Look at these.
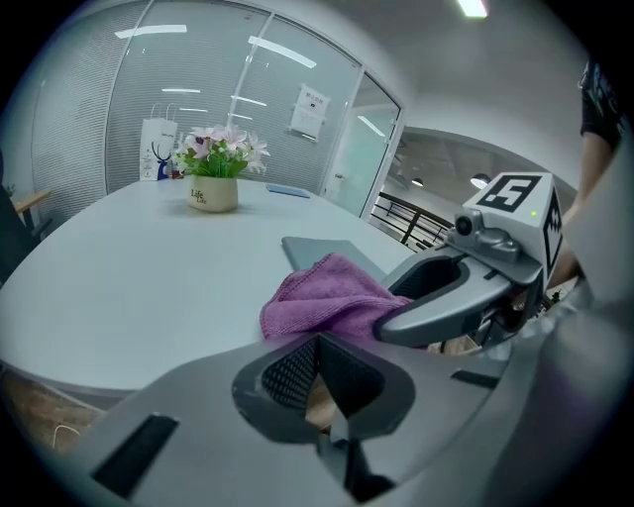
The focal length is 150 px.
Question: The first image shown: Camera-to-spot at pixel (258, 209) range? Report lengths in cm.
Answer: 38.7 centimeters.

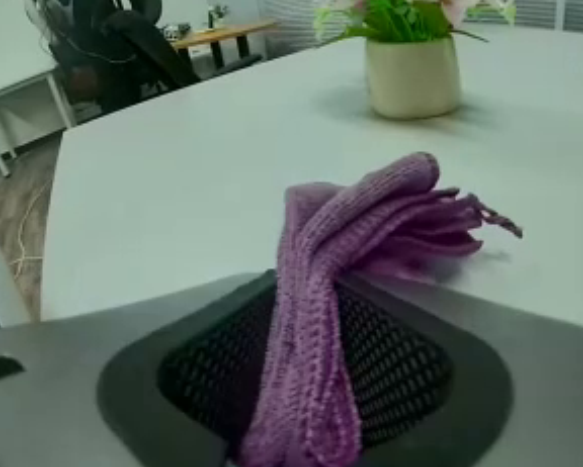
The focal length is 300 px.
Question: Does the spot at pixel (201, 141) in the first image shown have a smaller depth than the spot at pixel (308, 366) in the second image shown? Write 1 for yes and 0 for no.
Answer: 0

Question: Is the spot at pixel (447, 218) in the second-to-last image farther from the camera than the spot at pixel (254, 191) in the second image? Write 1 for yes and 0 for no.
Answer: 1

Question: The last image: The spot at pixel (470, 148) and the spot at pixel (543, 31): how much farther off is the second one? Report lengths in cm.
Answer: 27.7 centimeters.

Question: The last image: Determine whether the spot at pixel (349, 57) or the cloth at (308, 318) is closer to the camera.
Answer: The cloth at (308, 318).

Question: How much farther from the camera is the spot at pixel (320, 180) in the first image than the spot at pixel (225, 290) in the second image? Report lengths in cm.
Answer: 149.6 centimeters.

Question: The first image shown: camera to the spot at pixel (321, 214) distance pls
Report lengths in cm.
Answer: 52.4 centimeters.

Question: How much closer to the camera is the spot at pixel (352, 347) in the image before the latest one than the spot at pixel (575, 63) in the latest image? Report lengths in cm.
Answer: 23.9 centimeters.

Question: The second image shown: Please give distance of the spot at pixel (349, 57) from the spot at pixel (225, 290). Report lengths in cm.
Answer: 52.0 centimeters.

